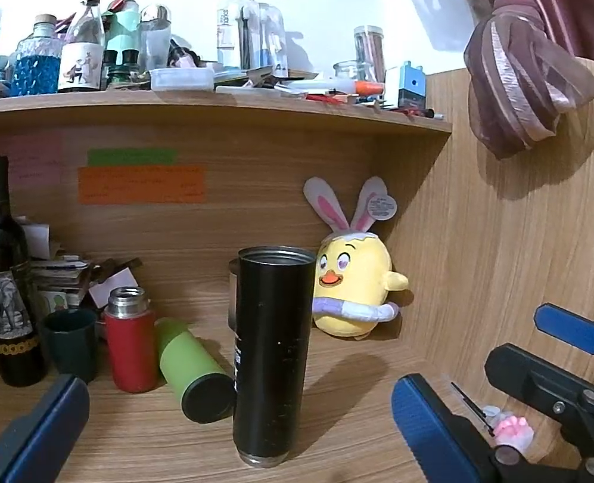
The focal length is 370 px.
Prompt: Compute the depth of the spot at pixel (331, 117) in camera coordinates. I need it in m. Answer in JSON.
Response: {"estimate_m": 0.437}

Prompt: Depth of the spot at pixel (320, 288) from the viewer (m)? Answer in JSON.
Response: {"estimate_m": 0.603}

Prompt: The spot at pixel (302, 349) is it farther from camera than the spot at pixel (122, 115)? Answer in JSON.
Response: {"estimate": false}

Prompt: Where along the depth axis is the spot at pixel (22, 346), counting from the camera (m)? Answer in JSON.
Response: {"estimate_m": 0.343}

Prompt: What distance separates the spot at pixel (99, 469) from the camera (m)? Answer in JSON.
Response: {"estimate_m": 0.260}

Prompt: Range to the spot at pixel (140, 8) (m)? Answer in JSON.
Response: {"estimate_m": 0.490}

